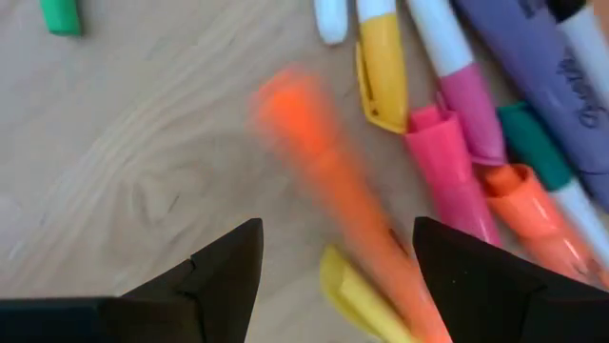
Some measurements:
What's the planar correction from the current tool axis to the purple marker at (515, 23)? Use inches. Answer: right 2 in and up 3 in
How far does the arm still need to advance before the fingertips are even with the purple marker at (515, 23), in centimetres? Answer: 1 cm
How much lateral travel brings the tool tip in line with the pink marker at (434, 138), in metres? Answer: right 0.03 m
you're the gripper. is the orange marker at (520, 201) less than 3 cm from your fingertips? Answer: no
